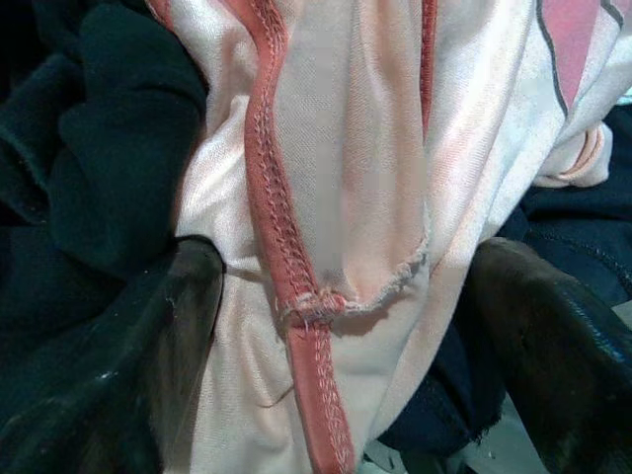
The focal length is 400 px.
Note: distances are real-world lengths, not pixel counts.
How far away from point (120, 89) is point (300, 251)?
0.171 feet

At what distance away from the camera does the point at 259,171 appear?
3.12 inches

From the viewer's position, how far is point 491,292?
3.53 inches

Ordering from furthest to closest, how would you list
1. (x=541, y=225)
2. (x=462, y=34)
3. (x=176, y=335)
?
(x=541, y=225)
(x=462, y=34)
(x=176, y=335)

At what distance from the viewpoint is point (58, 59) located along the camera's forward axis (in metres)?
0.095

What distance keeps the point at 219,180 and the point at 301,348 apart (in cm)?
4.0

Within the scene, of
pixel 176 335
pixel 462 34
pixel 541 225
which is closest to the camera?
pixel 176 335

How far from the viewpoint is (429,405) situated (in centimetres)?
10.4

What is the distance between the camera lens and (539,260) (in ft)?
0.276

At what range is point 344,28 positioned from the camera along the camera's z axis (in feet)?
0.248

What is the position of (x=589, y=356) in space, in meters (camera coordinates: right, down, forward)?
(0.040, 0.018, 0.060)

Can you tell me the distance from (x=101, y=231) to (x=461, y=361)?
9.1 centimetres

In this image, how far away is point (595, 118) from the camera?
0.395 feet

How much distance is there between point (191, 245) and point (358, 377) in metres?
0.047

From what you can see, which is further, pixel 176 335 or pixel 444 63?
pixel 444 63

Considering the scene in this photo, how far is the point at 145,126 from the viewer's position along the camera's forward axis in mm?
83

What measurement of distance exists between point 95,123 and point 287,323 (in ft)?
0.188

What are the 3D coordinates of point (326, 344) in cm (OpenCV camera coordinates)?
(0.1, 2.3, 8.4)

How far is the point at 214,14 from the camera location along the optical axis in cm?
8.3

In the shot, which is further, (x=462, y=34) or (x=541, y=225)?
(x=541, y=225)

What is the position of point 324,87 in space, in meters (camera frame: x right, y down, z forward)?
(0.000, -0.029, 0.077)

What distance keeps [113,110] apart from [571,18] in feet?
0.378
